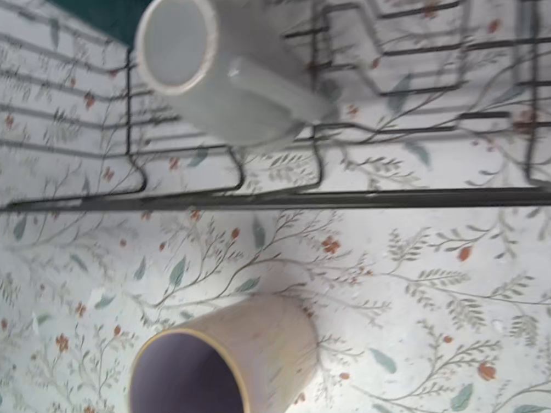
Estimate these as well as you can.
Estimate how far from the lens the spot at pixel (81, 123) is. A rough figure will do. 43 centimetres
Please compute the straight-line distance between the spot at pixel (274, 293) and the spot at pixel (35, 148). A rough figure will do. 33 centimetres
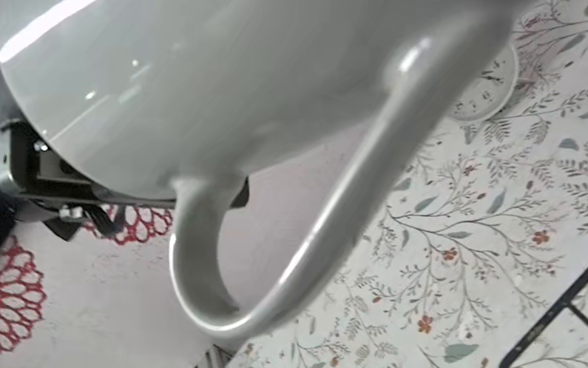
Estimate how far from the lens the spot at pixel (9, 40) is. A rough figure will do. 10 centimetres
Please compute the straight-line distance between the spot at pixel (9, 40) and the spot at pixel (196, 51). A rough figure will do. 4 centimetres
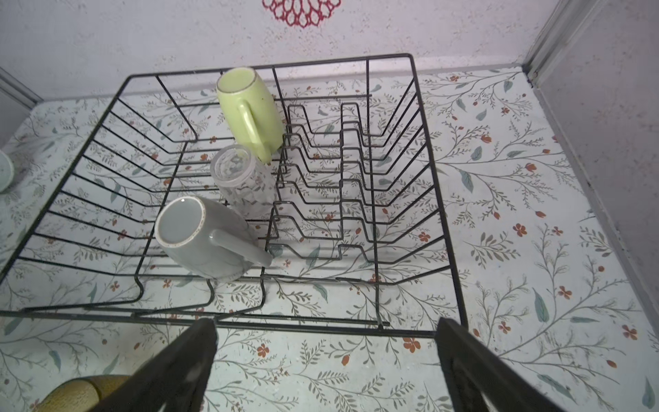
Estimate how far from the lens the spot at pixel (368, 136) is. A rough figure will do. 41 centimetres
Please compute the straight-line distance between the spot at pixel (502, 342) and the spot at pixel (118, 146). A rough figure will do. 72 centimetres
